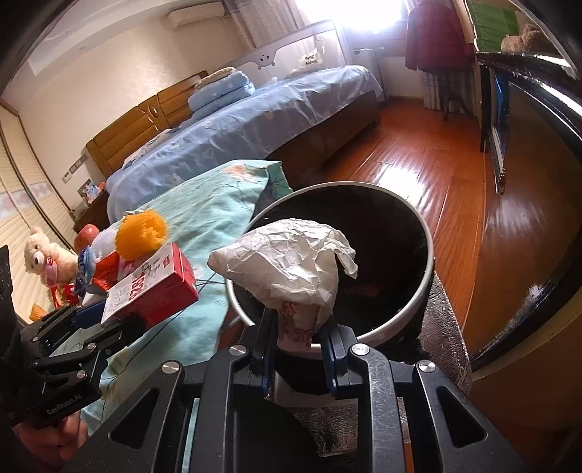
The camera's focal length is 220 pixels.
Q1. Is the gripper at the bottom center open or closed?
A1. Closed on a white wad

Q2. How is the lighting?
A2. Bright daylight comes from a window at the back, while the lower part of the photo is darker.

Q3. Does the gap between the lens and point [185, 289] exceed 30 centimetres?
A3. No.

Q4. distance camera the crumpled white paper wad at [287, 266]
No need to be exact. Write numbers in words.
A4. Ten centimetres.

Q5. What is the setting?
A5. It is a bedroom with a reddish-brown wood floor.

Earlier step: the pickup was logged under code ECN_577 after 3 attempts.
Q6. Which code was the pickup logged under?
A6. The pickup was logged under code ECN_577.

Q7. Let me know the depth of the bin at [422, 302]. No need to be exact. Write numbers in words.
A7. Fifteen centimetres.

